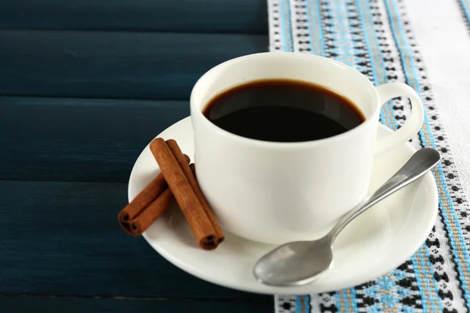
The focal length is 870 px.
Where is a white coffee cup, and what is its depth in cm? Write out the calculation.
Position in the image: (291, 168)
Edges: (203, 192), (416, 95)
Apparent span = sqrt((416 - 203)^2 + (192 - 95)^2) = 234 px
True span: about 10.7 cm
Distance from the camera = focal length * true span / apparent span = 870 * 10.7 / 234 = 39.8 cm
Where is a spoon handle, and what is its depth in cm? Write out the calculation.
Position in the image: (392, 185)
Edges: (327, 235), (437, 151)
Apparent span = sqrt((437 - 327)^2 + (235 - 151)^2) = 138 px
True span: about 6.9 cm
Distance from the camera = focal length * true span / apparent span = 870 * 6.9 / 138 = 43.5 cm
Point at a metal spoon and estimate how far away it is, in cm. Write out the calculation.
Position in the image: (321, 250)
Edges: (266, 284), (437, 151)
Apparent span = sqrt((437 - 266)^2 + (284 - 151)^2) = 217 px
True span: about 9.7 cm
Distance from the camera = focal length * true span / apparent span = 870 * 9.7 / 217 = 38.9 cm
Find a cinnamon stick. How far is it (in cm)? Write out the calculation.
Position in the image: (184, 195)
Edges: (154, 139), (212, 249)
Apparent span = sqrt((212 - 154)^2 + (249 - 139)^2) = 124 px
True span: about 5.9 cm
Distance from the camera = focal length * true span / apparent span = 870 * 5.9 / 124 = 41.4 cm
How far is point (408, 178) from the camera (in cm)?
43.0
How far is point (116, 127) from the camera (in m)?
0.521
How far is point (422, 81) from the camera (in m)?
0.567
